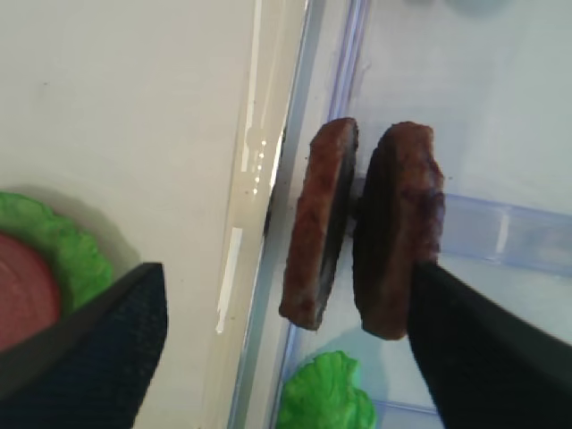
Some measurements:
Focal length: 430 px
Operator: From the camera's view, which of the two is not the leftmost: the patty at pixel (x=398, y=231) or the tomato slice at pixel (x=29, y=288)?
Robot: the patty
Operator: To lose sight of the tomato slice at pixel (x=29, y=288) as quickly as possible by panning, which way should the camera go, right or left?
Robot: right
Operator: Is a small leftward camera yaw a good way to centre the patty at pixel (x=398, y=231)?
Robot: no
